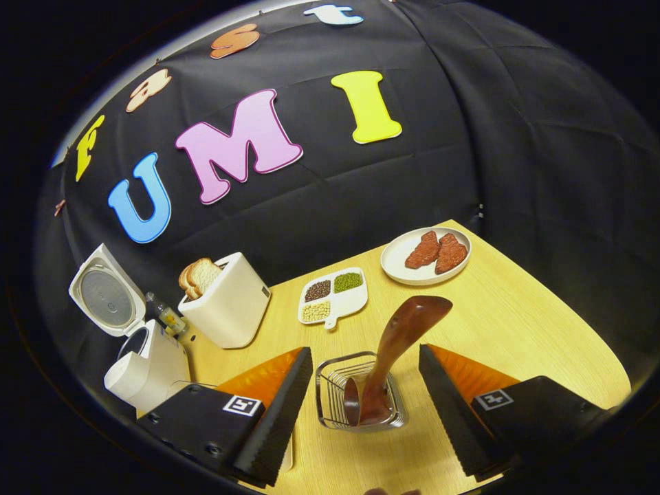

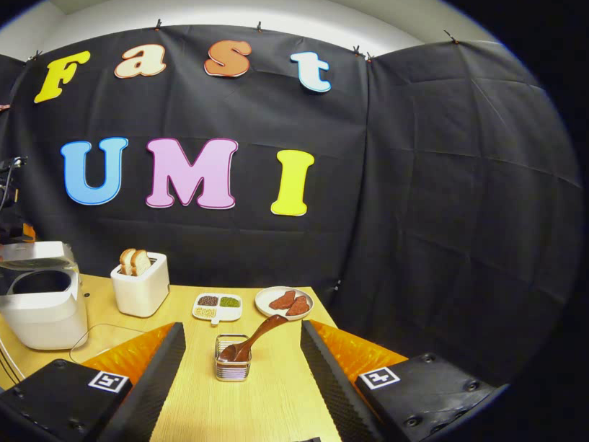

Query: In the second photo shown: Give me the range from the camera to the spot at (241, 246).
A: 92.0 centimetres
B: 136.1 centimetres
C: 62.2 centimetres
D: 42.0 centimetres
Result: A
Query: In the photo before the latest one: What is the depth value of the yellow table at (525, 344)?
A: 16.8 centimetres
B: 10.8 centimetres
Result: A
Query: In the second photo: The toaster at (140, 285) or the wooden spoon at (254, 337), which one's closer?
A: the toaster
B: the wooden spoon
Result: B
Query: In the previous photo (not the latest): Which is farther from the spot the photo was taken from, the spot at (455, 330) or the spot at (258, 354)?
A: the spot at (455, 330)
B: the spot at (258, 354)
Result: B
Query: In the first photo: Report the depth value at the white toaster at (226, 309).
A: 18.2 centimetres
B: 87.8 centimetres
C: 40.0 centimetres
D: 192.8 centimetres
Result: C
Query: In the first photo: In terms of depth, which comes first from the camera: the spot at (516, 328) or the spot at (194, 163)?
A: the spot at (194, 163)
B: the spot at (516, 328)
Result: B
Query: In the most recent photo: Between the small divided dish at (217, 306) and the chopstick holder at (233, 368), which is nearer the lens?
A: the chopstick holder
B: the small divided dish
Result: A
